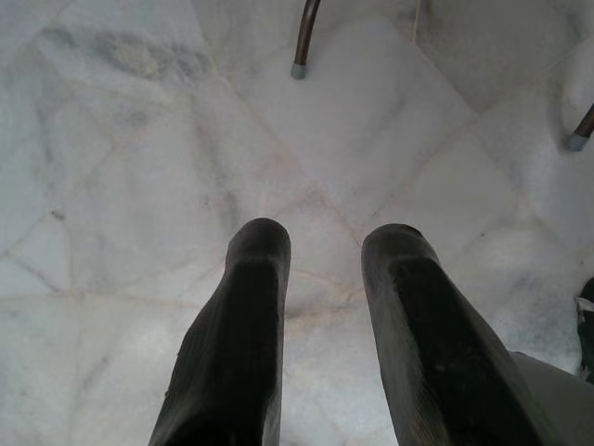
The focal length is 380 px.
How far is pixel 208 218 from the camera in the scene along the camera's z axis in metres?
0.689

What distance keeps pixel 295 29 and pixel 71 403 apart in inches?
32.44

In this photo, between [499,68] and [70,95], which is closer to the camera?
[499,68]

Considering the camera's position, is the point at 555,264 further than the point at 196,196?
No

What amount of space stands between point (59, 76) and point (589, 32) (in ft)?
3.160

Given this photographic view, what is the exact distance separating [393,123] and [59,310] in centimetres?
72.7

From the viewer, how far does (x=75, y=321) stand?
0.734m

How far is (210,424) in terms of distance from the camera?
6.8 centimetres

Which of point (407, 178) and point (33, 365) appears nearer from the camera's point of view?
point (407, 178)

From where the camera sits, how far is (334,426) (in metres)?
0.633

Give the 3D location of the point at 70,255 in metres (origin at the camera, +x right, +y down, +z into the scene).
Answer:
(-0.445, 0.064, 0.742)

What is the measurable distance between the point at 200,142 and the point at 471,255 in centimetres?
51.2

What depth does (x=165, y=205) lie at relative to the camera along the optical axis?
70.5 cm

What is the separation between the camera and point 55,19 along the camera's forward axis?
2.528 ft

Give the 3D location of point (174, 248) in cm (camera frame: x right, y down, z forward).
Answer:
(-22.4, 4.8, 69.9)

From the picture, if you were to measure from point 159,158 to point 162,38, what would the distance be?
232mm

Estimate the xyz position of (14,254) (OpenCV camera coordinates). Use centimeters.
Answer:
(-57.2, 6.4, 76.6)

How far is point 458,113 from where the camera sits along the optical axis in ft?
2.036

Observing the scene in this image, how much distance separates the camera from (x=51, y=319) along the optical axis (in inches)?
29.31

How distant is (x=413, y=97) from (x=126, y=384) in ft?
2.421

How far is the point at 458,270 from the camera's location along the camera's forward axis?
24.00 inches
